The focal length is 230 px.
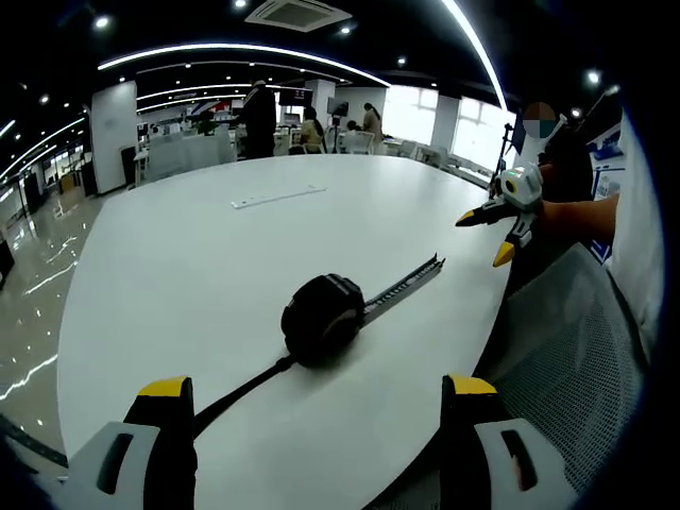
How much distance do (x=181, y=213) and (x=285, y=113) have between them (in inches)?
151.11

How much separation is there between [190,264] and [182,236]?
11.4cm

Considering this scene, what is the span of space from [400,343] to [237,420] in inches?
8.06

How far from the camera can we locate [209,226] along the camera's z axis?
17.15 inches

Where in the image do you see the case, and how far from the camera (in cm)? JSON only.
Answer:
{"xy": [321, 316], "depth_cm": 19.0}

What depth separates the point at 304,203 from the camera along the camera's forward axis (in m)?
0.575

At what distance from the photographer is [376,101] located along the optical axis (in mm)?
5090

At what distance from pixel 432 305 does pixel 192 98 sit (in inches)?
283.71

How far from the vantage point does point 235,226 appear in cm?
44.3

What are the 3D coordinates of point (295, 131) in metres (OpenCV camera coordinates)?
(-0.557, -2.377, 3.313)

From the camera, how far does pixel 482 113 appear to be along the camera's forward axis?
334.3 cm

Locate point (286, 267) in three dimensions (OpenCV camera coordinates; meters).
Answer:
(-0.067, -0.004, 0.354)

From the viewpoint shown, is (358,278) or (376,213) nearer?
(358,278)

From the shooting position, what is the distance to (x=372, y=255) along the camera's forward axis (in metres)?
0.410

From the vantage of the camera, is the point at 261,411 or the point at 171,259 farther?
the point at 171,259

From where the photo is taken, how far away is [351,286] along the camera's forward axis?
0.701ft

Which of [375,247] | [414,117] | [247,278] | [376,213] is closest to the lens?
[247,278]

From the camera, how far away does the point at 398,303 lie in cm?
31.7
